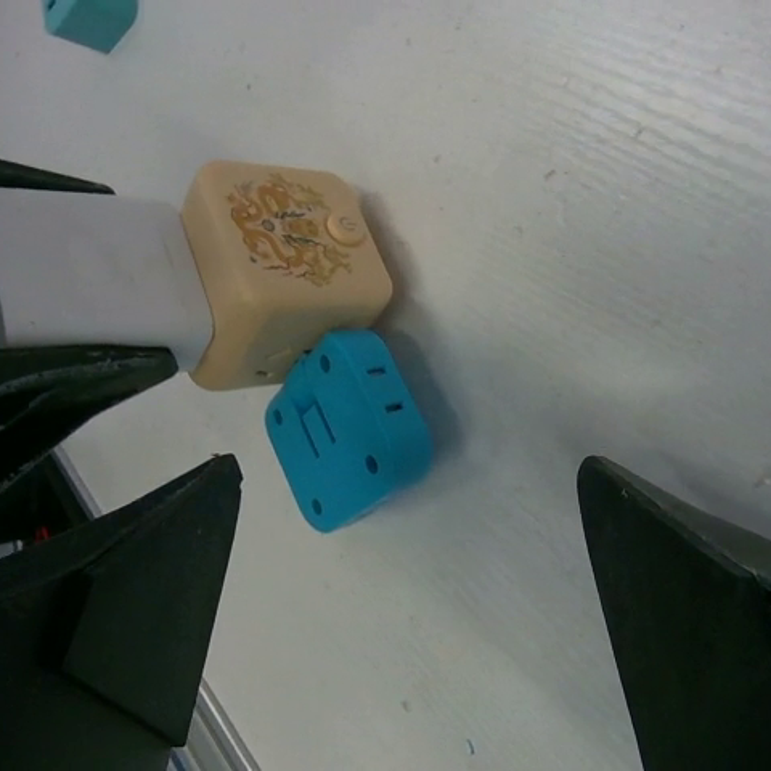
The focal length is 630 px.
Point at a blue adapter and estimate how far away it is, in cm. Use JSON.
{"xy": [350, 428], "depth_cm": 19.9}
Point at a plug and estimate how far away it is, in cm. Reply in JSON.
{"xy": [90, 273], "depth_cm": 17.5}
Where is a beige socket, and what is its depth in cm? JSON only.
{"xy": [289, 272], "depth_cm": 18.9}
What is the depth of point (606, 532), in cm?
13.0
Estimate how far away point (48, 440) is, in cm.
18.6
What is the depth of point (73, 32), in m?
0.34
